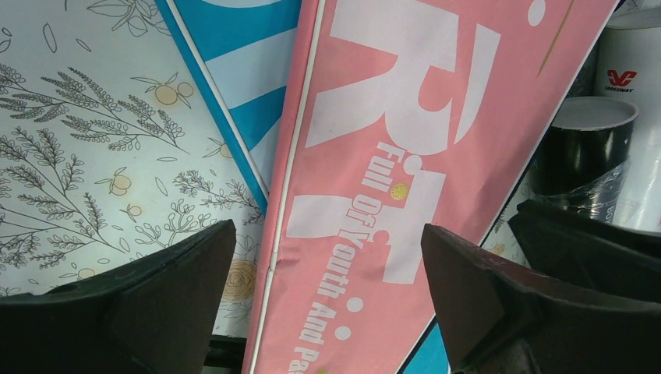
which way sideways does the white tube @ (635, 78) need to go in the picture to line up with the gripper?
Left
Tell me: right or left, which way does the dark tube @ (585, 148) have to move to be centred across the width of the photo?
Left
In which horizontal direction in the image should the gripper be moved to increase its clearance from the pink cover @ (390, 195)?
Left
